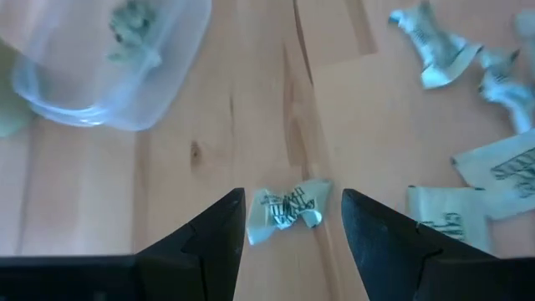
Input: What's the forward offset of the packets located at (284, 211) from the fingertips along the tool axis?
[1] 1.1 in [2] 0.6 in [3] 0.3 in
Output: [1]
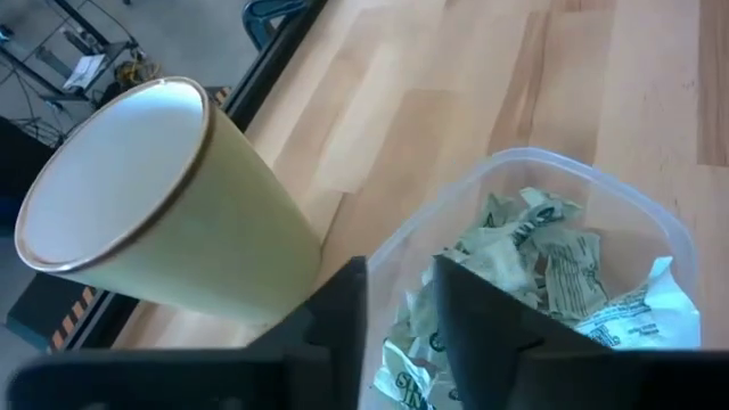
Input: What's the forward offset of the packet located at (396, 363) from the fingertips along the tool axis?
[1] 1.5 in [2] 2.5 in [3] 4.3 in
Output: [1]
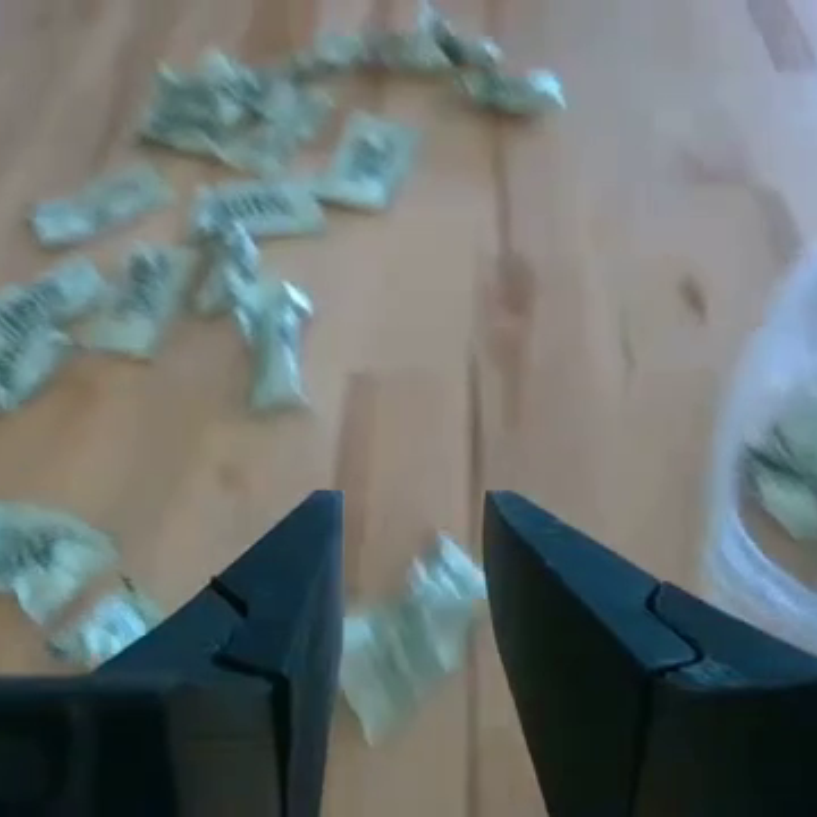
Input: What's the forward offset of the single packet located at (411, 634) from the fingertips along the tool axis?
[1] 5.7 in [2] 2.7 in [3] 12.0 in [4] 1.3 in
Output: [2]
